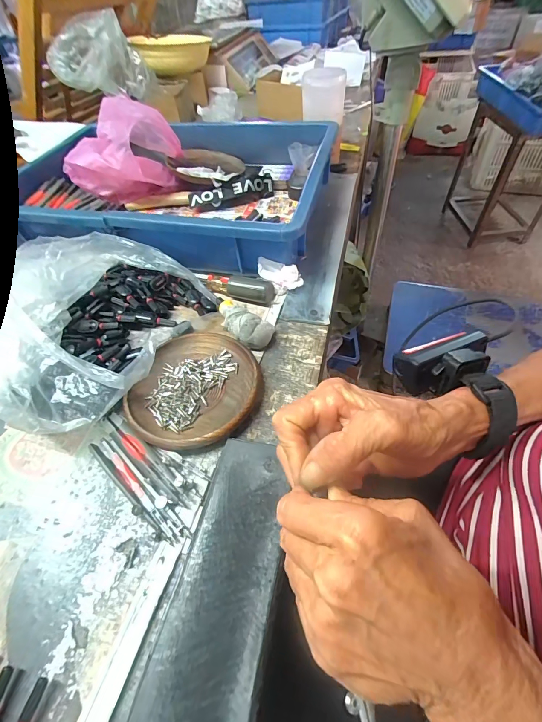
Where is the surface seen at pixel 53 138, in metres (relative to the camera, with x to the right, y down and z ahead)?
(-0.359, -0.369, 0.551)

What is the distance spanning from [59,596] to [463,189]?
2037mm

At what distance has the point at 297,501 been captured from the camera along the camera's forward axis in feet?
0.551

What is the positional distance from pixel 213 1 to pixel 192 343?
1366 mm

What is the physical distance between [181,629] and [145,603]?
0.032 meters

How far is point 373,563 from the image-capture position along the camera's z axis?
139mm

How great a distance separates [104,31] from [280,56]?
0.686 metres

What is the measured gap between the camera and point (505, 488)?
252 millimetres

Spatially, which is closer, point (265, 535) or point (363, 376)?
point (265, 535)

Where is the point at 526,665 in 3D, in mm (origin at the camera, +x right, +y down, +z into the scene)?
(99, 117, 137)

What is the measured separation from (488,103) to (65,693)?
160.6 centimetres

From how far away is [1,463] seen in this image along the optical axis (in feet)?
0.927

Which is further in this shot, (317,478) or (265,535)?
(265,535)

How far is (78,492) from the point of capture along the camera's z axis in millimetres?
268

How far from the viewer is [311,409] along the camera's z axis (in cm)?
21.5

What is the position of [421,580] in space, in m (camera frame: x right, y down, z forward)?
(0.059, 0.086, 0.139)

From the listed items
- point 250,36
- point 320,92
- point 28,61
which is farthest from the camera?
point 250,36

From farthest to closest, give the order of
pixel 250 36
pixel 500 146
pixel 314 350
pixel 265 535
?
pixel 500 146
pixel 250 36
pixel 314 350
pixel 265 535

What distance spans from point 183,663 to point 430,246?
1.563 m

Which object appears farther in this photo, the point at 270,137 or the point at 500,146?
the point at 500,146

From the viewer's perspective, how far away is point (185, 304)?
0.377 m

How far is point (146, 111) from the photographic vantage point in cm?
41.7

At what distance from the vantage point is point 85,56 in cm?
59.1
